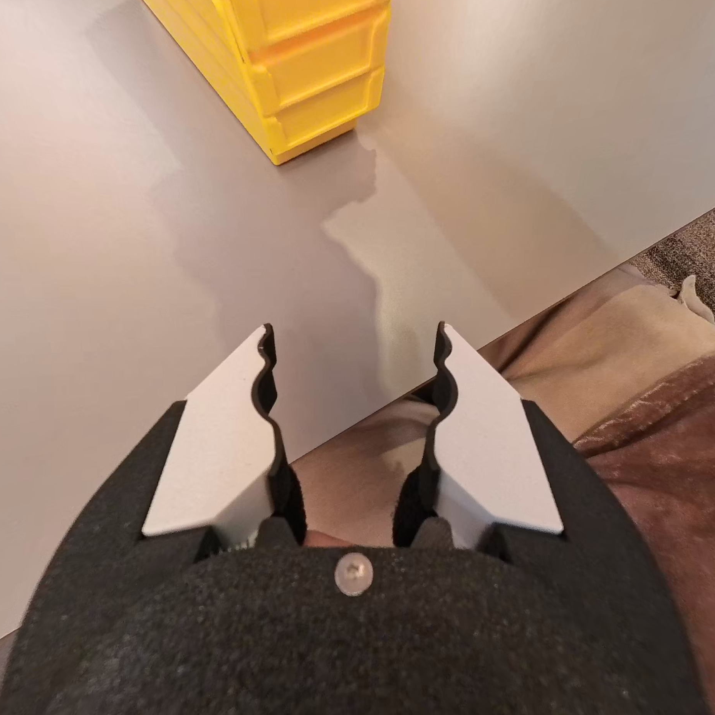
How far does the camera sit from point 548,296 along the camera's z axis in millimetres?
228

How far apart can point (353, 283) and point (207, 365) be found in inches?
4.53

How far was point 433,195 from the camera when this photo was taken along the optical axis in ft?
0.822

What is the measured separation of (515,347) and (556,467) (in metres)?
0.219

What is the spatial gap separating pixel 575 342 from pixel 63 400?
1.255 ft

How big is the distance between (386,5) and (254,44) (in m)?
0.086

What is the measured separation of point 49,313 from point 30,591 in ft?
0.545

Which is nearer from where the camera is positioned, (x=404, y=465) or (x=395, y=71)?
(x=404, y=465)

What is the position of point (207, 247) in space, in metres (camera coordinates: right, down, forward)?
(-0.111, -0.082, 0.232)

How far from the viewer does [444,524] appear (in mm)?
60

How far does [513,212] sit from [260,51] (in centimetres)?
20.1

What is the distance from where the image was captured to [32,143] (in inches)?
9.97

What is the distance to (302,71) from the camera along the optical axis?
0.608ft

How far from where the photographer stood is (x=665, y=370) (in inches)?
9.73

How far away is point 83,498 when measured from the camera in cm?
18.1

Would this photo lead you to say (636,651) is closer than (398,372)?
Yes

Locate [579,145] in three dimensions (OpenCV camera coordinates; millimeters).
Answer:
(195, -185, 270)

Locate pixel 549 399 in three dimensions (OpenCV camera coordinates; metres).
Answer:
(0.161, 0.035, 0.258)

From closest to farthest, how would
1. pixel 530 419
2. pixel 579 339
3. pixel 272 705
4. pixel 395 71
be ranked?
1. pixel 272 705
2. pixel 530 419
3. pixel 579 339
4. pixel 395 71

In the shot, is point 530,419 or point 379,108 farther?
point 379,108

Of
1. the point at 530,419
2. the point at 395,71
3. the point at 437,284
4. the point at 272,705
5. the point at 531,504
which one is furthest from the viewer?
the point at 395,71

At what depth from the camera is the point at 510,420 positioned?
0.084 m

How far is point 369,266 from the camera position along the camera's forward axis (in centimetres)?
23.1
